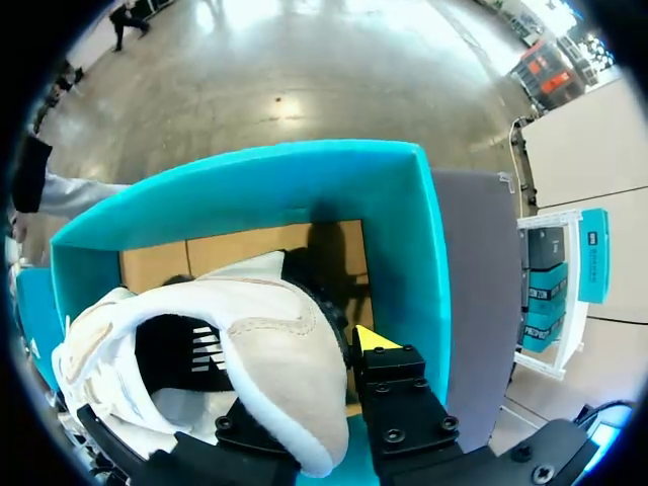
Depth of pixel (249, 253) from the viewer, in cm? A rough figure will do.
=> 22 centimeters.
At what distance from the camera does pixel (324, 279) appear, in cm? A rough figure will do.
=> 23 centimeters.
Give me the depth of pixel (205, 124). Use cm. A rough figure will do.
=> 94 centimeters.
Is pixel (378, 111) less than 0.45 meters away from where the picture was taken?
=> No.
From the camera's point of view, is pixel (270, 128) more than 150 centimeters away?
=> No.
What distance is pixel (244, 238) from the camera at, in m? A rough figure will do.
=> 0.22 meters.
